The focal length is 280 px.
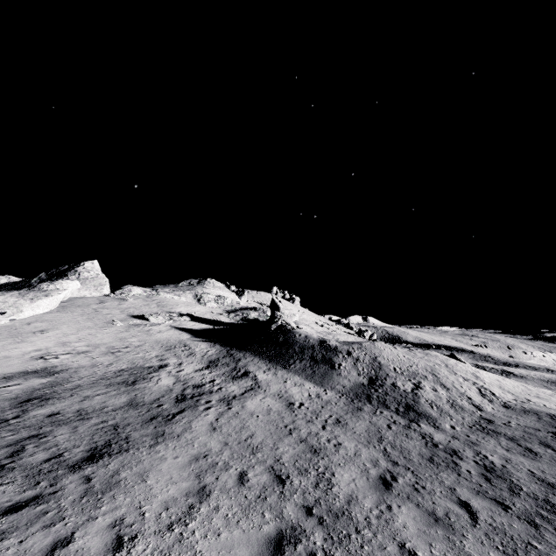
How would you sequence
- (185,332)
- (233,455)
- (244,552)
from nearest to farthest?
(244,552)
(233,455)
(185,332)

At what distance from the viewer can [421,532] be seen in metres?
6.21

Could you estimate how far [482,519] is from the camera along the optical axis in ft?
22.0

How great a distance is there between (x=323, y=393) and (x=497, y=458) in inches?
329

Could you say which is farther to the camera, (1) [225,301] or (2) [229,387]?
(1) [225,301]

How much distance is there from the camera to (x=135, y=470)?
7.95 metres

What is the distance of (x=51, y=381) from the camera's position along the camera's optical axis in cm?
1492

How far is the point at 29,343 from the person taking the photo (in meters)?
20.0

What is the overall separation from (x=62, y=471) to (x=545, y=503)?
43.0ft

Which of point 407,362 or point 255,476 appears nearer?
point 255,476

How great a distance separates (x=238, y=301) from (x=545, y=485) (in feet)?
149

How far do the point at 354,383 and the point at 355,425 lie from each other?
593cm

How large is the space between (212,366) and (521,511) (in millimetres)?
17960

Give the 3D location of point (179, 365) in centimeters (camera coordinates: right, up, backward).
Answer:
(-722, -654, -2061)

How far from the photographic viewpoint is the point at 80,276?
41992 millimetres

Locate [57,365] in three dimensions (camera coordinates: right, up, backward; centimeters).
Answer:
(-1354, -545, -1719)

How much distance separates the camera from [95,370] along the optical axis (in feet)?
57.2

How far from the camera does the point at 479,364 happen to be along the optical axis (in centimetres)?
7489

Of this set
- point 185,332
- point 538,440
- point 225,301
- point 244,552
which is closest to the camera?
point 244,552

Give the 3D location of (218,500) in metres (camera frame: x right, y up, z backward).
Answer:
(-1.48, -5.58, -6.95)

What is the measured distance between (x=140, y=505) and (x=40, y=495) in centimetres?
250

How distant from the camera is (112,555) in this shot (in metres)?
5.13

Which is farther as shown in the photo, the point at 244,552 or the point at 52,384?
the point at 52,384
